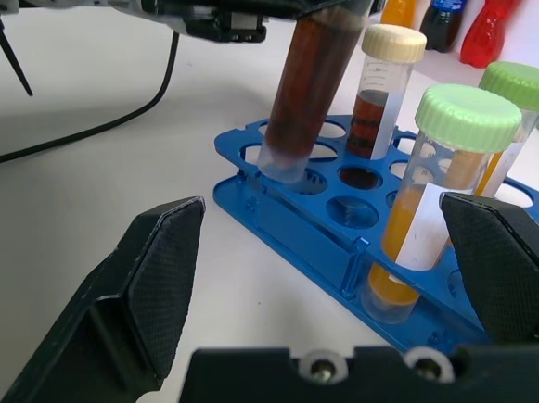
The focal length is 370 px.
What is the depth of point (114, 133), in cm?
29.6
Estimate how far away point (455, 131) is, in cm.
12.1
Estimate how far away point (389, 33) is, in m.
0.19
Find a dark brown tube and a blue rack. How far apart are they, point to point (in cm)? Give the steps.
Dark brown tube: pixel (312, 84), depth ~ 16.3 cm
Blue rack: pixel (305, 223), depth ~ 19.1 cm
Difference in the image plane ~ 6.3 cm
Depth difference = 19.1 - 16.3 = 2.8 cm
Straight-line distance = sqrt(difference in the image plane**2 + depth difference**2) = sqrt(6.3**2 + 2.8**2) = 6.9 cm
